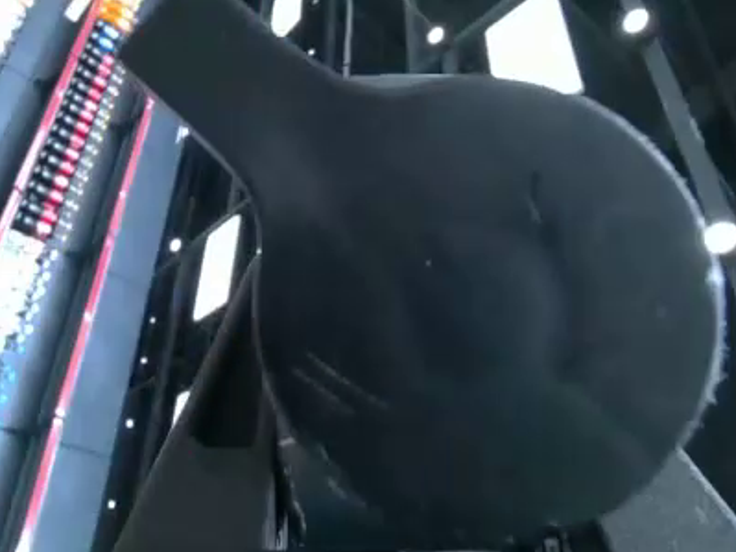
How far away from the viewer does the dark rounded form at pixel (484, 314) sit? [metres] 0.061 m
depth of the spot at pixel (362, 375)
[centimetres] 6.0 cm
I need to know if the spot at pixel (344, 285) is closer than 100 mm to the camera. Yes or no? yes
